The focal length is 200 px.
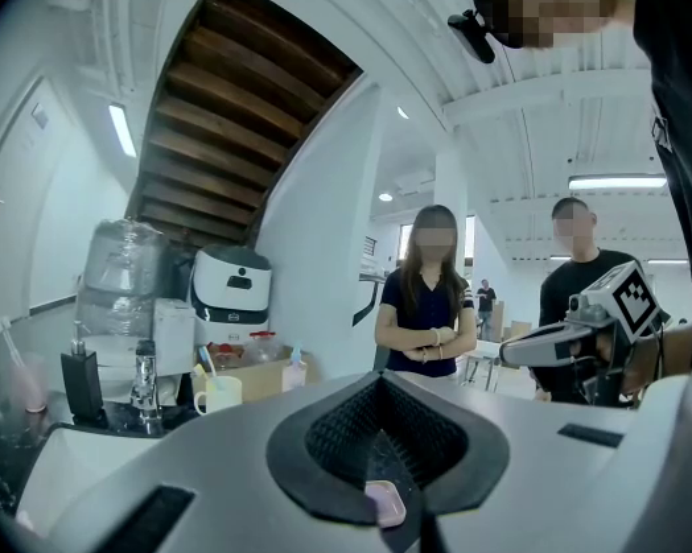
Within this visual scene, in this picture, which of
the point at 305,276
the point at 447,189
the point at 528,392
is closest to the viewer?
the point at 305,276

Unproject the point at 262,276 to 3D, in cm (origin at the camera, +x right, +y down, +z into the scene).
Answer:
(-61.1, 0.1, 142.8)

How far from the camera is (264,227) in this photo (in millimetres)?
2296

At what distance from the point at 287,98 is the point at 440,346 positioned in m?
1.930

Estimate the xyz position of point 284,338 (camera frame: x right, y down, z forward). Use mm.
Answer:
(-445, 442, 1394)

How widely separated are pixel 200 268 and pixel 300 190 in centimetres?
101.6

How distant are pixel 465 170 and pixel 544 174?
1.256 metres

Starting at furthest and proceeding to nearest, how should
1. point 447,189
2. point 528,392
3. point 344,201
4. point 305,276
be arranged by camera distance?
point 528,392 > point 447,189 > point 305,276 > point 344,201

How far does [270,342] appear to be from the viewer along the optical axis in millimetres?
1235

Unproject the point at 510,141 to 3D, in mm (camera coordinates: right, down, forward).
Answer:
(1647, -1417, 1398)

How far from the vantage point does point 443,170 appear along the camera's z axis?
159.9cm

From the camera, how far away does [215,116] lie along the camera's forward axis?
1224 mm

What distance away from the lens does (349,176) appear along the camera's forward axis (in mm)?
1140

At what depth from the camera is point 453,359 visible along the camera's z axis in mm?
737

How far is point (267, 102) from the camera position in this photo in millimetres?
1258

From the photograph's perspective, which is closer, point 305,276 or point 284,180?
point 305,276

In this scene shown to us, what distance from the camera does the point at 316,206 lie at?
1.382 meters

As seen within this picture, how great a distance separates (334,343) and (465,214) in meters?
1.587

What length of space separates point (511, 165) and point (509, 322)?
191.17 inches

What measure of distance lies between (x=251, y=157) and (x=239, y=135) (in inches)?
10.70

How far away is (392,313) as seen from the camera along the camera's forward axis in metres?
0.789

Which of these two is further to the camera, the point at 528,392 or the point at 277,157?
the point at 528,392

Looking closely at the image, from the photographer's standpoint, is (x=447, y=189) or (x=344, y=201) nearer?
(x=344, y=201)
